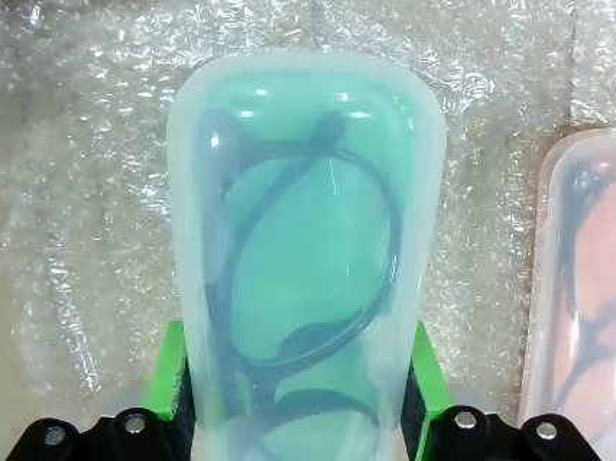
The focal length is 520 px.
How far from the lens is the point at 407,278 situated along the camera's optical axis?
0.116m

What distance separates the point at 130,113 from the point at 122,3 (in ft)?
0.139

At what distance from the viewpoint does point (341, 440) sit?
0.128m

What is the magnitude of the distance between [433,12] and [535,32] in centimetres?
3.7

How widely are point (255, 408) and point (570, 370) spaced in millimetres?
135

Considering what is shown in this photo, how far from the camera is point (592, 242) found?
0.171 m

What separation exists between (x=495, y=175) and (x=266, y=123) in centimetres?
11.1

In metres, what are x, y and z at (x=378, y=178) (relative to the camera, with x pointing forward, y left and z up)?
(0.107, -0.014, 0.011)

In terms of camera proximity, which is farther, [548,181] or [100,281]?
[100,281]

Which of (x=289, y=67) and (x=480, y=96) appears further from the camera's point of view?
(x=480, y=96)

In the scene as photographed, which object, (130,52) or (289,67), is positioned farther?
(130,52)

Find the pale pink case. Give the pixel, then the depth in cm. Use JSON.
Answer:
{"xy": [609, 279], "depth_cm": 17.5}

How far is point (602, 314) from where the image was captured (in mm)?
180

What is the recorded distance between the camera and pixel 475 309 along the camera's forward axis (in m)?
0.205

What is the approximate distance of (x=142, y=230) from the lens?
0.206 meters

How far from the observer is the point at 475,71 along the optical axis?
171 millimetres

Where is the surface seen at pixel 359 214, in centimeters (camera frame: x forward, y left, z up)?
(11.0, -1.1, 0.3)

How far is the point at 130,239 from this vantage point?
8.19 inches

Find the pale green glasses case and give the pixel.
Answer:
(298, 252)
